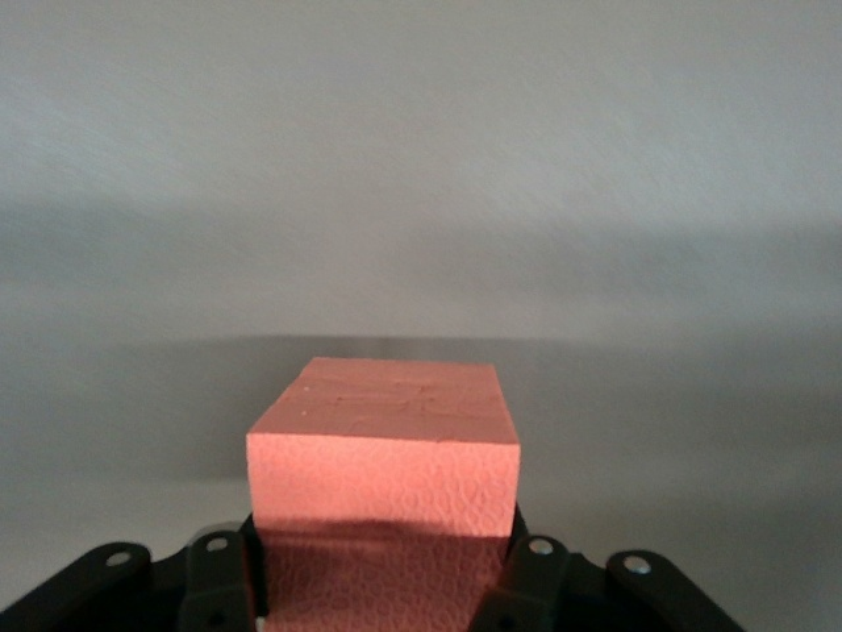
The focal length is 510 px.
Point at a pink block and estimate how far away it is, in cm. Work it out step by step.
Position in the image: (384, 461)
Endpoints: (251, 493), (514, 496)
Size in pixels = √((514 − 251)² + (496 − 493)²) = 263 px
Actual size ≈ 5.9 cm
Distance = focal length × actual size ÷ size in pixels = 510 × 5.9 ÷ 263 = 11.4 cm
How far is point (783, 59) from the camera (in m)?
0.216
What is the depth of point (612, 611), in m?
0.102
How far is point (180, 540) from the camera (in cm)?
23.3
